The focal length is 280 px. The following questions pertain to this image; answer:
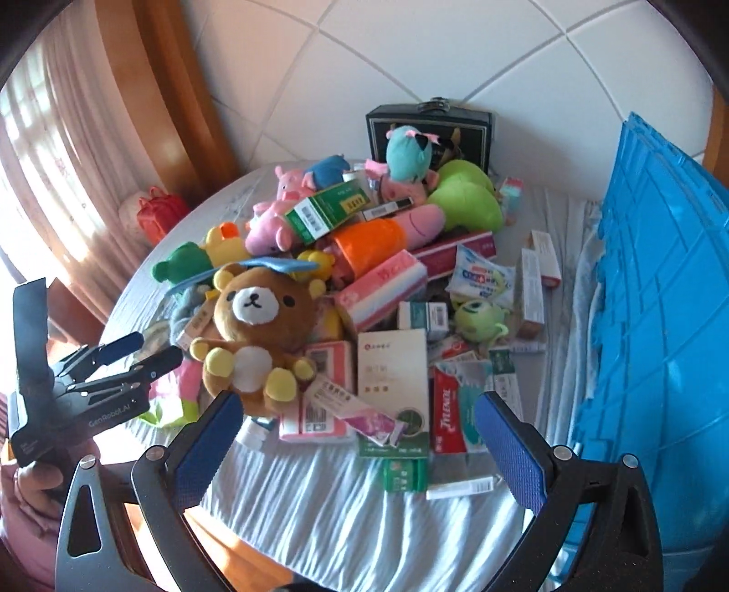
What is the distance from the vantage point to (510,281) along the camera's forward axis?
36.8 cm

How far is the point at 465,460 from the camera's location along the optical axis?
0.27 metres

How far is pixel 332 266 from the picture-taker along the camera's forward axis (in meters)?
0.38

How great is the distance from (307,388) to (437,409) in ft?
0.46

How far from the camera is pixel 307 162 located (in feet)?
2.67

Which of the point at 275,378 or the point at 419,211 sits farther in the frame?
the point at 419,211

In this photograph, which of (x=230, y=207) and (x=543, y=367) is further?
(x=230, y=207)

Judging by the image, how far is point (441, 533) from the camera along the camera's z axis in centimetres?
22.2

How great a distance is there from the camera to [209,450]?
7.6 centimetres

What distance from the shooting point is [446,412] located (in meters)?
0.28

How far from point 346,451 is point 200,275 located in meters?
0.33

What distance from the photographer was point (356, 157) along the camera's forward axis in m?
0.77

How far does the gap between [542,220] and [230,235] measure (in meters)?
0.62

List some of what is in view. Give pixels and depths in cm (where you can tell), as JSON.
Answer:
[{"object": "white box", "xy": [392, 369], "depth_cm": 28.8}, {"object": "blue crate", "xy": [661, 319]}, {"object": "red Tylenol box", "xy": [449, 415], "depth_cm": 27.7}]

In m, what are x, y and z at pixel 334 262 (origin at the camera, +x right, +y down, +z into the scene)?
(-0.038, -0.063, 0.382)

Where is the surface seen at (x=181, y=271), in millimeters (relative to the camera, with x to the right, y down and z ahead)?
(-303, -63, 401)

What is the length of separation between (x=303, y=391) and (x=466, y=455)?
0.649 ft

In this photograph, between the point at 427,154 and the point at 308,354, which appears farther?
the point at 427,154
